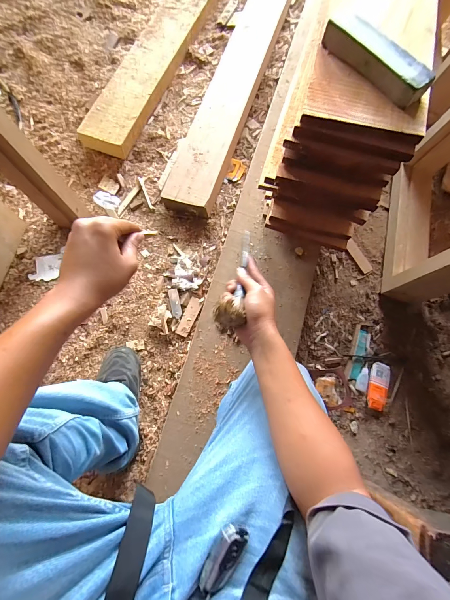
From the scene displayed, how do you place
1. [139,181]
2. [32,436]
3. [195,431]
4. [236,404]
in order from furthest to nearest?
[139,181] → [195,431] → [236,404] → [32,436]

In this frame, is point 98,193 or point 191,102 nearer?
point 98,193

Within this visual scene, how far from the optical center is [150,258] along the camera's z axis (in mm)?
861

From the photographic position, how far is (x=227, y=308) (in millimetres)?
423

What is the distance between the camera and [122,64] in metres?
0.968

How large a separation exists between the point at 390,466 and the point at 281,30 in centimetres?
158.3

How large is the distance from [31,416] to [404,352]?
859 millimetres

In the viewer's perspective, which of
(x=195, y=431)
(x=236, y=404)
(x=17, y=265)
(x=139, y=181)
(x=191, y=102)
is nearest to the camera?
(x=236, y=404)

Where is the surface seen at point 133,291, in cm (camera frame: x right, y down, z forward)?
(-26.3, -2.5, 82.1)

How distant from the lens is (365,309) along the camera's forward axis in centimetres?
83.5

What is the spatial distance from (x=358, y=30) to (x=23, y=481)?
0.770m

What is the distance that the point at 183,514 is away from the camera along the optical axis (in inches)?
14.40

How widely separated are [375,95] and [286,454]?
582 mm

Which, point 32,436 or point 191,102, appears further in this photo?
point 191,102

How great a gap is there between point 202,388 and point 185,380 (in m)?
0.050

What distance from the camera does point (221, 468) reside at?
15.60 inches

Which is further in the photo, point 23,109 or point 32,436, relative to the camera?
point 23,109

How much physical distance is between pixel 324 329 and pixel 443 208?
60.2 centimetres

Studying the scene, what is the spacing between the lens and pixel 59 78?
3.260 feet

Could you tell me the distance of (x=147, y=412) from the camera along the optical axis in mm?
732

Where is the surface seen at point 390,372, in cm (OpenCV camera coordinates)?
(46.1, 20.3, 79.4)

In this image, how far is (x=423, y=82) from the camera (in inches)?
17.23

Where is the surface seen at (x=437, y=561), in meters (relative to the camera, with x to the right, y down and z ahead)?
(0.283, 0.348, 0.378)
